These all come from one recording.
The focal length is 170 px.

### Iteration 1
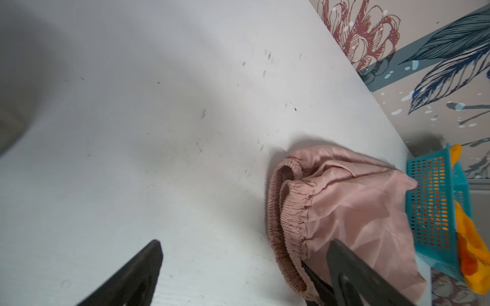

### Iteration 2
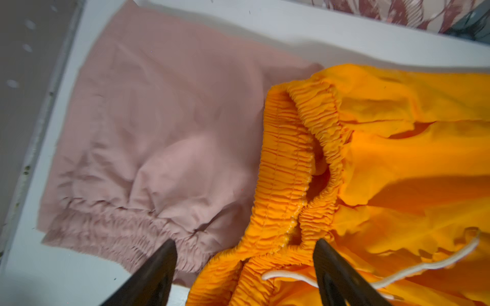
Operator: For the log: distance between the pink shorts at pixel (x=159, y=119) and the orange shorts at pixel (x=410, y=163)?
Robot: 269 mm
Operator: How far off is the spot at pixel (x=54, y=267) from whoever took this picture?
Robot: 202 mm
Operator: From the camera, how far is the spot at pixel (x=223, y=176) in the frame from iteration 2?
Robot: 167 mm
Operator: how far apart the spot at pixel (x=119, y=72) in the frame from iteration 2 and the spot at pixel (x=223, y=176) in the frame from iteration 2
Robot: 143 mm
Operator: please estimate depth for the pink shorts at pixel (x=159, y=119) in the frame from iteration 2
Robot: 172 mm
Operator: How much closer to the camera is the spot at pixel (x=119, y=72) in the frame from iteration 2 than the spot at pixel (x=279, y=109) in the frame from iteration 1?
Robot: 121 mm
